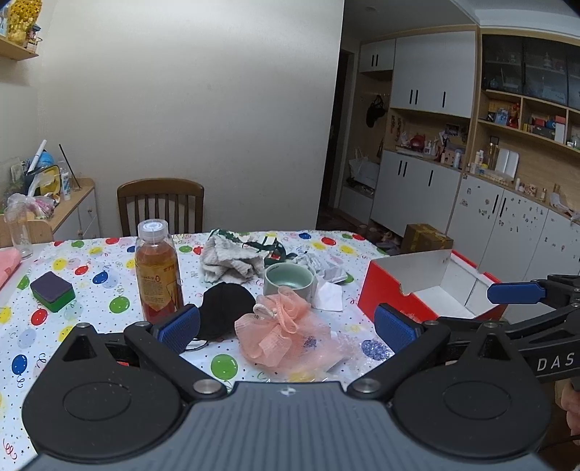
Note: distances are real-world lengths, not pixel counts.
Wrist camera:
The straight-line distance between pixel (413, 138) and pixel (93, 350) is 313 centimetres.
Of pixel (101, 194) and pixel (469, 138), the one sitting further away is pixel (469, 138).
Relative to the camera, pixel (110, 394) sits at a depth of 5 centimetres.
